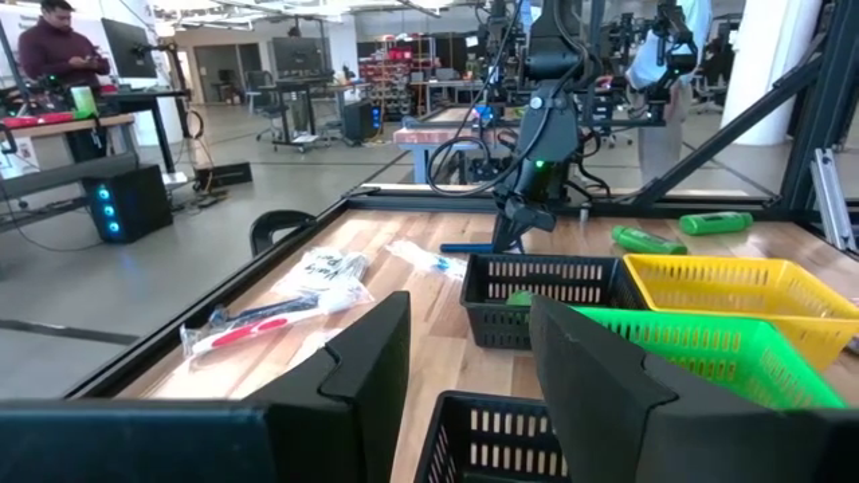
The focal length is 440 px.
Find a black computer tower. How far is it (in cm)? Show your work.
Pixel: (129, 203)
Opposite edges: (121, 173), (137, 238)
Apparent size = sqrt((137 - 121)^2 + (238 - 173)^2) = 67 px
Physical size: about 43.7 cm
Distance = focal length * physical size / apparent size = 440 * 43.7 / 67 = 287.0 cm
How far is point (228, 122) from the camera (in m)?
4.450
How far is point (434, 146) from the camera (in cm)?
165.8
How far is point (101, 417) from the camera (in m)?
0.035
